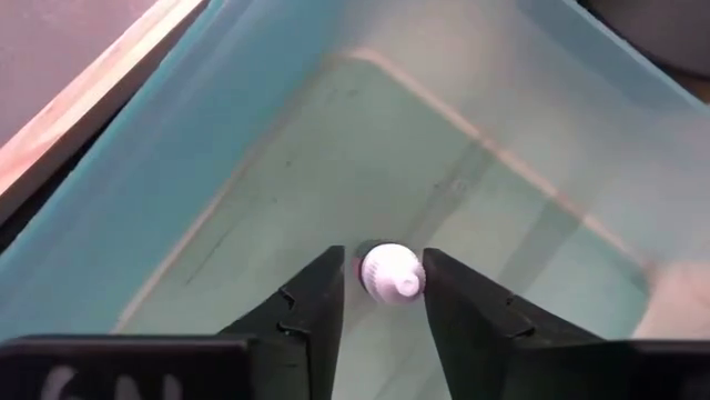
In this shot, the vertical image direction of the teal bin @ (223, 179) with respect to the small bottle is up.
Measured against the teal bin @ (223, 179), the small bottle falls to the right in the image.
